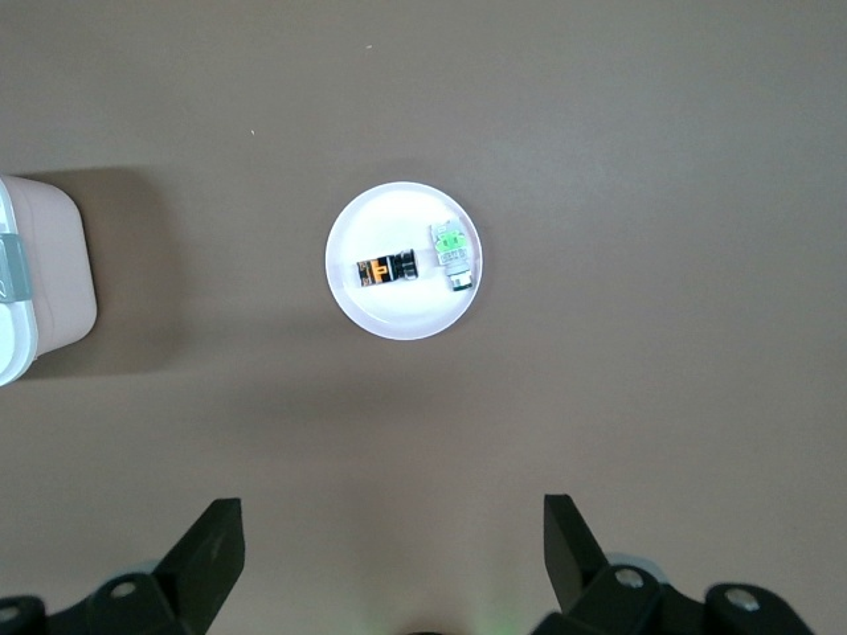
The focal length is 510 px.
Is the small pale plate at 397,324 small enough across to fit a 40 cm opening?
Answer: Yes
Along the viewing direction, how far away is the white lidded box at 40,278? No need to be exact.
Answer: I'd say 53 cm.
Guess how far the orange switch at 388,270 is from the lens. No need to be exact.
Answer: Approximately 58 cm.
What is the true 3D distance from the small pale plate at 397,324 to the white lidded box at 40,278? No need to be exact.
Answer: Straight line: 38 cm.
